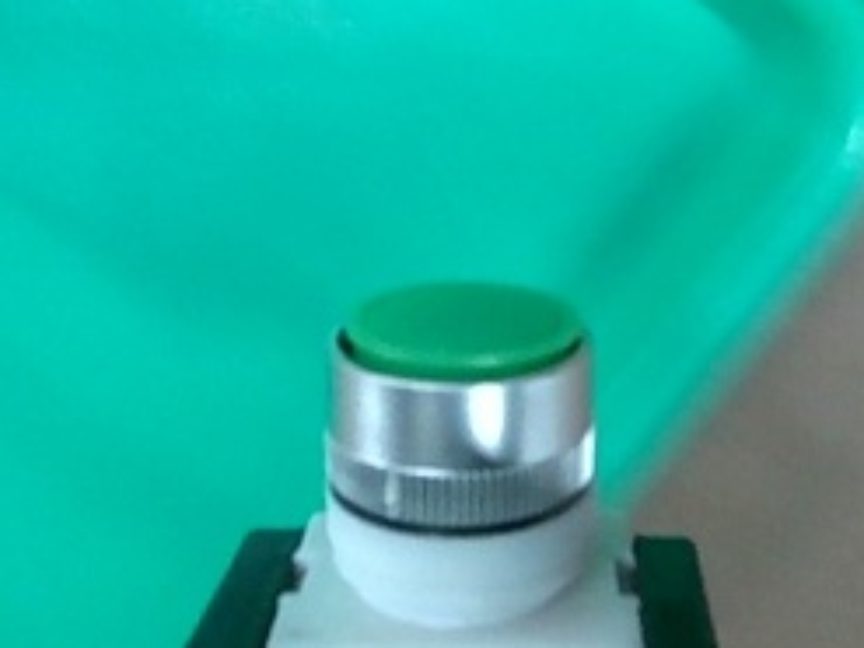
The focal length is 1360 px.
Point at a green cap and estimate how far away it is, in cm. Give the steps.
Pixel: (438, 331)
Edges: (344, 332), (582, 332)
Size in pixels = 582 - 344 = 238 px
Physical size ≈ 2.3 cm
Distance = focal length * physical size / size in pixels = 1360 * 2.3 / 238 = 13.1 cm
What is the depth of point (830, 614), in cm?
26.4
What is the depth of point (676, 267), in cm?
23.6
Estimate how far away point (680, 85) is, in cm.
24.6
